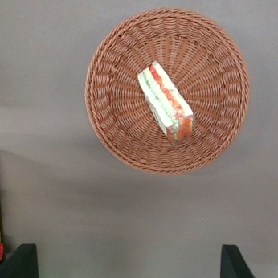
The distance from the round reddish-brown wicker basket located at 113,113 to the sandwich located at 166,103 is 14.0 cm.
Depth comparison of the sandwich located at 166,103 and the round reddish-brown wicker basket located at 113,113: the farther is the round reddish-brown wicker basket.
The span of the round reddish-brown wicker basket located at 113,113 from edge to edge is 29.2 cm.
